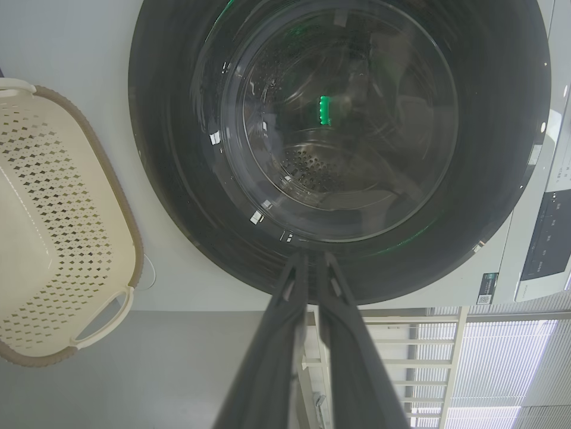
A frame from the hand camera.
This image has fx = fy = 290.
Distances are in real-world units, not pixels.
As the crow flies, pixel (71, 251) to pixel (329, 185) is 42 cm.
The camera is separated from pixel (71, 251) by 49 cm.
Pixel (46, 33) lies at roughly 43 cm from the camera.
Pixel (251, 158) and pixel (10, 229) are 36 cm apart.
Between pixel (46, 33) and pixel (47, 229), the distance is 28 cm.
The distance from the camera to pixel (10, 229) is 45 cm.
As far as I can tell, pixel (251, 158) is 45 cm from the camera.
